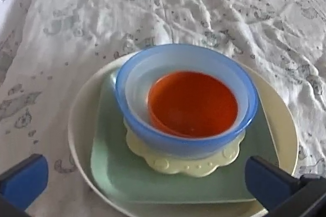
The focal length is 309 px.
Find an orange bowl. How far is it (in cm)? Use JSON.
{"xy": [192, 107], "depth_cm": 23.4}
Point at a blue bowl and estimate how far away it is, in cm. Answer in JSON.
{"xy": [184, 139], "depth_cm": 19.1}
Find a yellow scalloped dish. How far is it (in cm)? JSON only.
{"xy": [184, 166], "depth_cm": 21.5}
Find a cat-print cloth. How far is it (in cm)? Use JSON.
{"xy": [287, 32], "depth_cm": 39.2}
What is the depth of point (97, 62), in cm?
32.5
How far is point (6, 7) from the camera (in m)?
0.404
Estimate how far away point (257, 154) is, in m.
0.227
